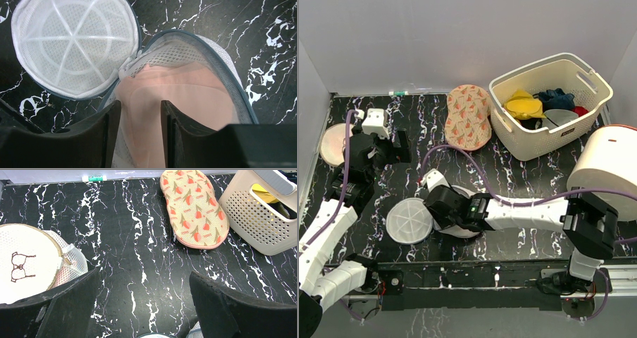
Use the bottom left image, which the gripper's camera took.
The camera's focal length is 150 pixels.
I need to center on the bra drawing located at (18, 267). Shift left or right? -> Left.
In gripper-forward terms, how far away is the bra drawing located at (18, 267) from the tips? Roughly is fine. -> 76 mm.
